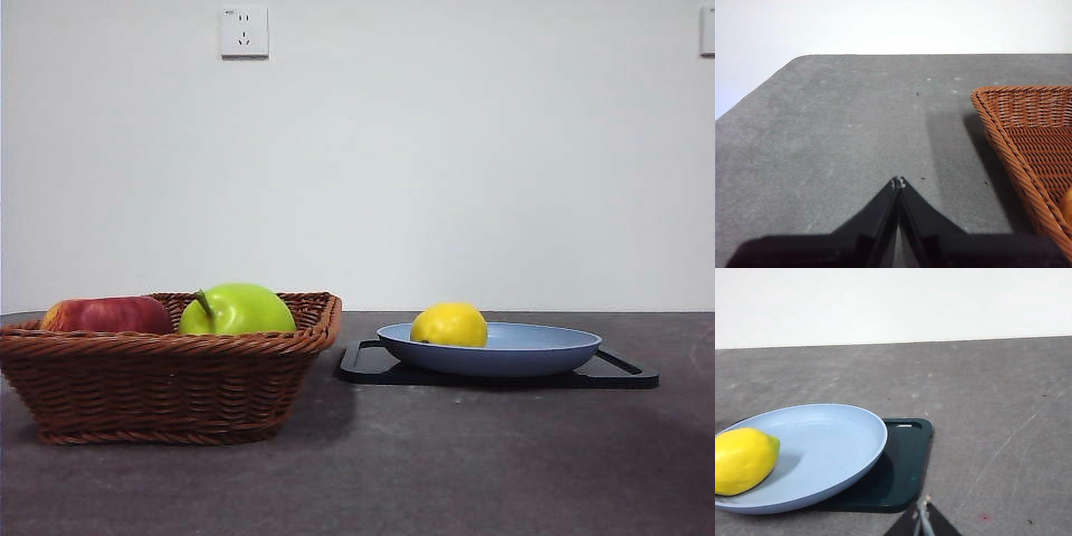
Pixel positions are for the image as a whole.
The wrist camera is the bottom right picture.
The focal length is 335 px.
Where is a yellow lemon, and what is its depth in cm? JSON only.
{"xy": [733, 460], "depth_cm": 30.1}
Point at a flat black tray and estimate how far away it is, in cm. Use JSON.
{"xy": [901, 462], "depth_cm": 35.8}
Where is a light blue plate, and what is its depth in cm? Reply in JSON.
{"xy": [833, 448], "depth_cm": 38.3}
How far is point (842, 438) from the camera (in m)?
0.397
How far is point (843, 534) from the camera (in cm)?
28.5
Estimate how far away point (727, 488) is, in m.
0.303
